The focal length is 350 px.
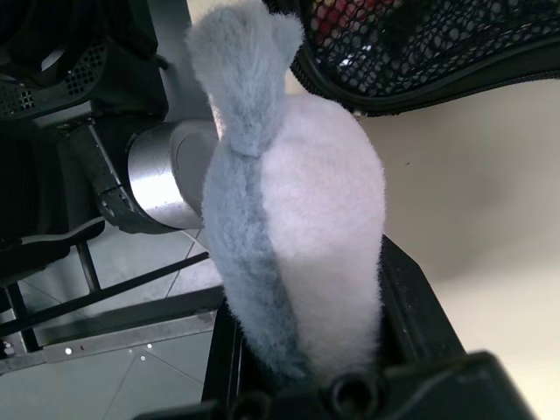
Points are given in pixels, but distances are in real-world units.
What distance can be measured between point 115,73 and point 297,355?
0.243 meters

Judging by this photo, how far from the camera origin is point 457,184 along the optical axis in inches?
6.04

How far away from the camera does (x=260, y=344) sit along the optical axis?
6.5 cm

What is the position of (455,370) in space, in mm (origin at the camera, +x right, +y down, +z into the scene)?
(28, 25, 53)

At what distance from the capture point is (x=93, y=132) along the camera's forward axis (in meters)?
0.241

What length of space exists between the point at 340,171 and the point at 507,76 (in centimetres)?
10.9

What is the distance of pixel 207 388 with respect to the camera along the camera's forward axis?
0.061 meters

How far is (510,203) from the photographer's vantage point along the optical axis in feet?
0.509

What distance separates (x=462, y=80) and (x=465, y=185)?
0.048m

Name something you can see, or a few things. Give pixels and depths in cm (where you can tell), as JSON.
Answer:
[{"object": "case", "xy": [438, 60]}, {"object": "grey fuzzy ball", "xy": [289, 220], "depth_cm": 5.7}]

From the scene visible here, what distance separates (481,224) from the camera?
0.511ft

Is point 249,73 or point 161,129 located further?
point 161,129

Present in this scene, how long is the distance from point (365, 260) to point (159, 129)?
235mm

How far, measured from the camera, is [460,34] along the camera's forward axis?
12.8 cm

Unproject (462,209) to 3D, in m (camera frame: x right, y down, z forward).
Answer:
(0.084, 0.000, 0.155)

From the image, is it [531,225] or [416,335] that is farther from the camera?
[531,225]

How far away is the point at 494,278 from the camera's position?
0.158 metres

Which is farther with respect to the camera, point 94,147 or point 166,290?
point 166,290
